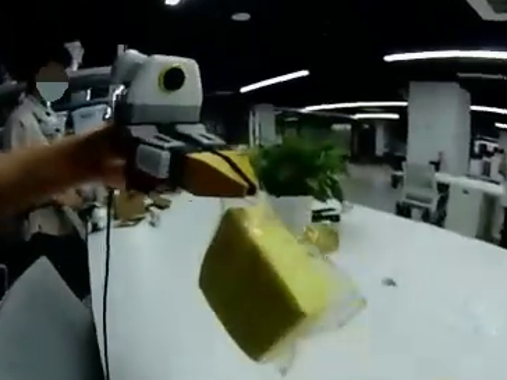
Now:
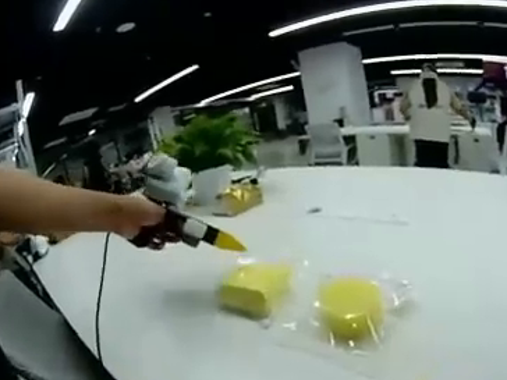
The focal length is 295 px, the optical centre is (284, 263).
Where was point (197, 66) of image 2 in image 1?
[307, 72]
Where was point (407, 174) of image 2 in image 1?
[494, 256]
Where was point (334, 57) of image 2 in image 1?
[444, 96]
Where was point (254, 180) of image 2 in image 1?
[335, 216]
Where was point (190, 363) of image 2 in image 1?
out of view
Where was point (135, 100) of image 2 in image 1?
[241, 90]
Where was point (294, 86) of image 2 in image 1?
[399, 116]
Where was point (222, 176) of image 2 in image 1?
[302, 207]
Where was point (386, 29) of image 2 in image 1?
[499, 79]
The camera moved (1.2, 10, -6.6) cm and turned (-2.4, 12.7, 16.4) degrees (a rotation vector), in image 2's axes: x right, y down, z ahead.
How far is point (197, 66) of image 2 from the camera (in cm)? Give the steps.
Match in image 1: (307, 72)
Lens distortion: too large to triangulate
Depth by eye ≈ 424.0 cm
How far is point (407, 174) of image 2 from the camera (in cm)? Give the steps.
Match in image 1: (494, 256)
Lens distortion: too large to triangulate
Depth by eye ≈ 97.1 cm
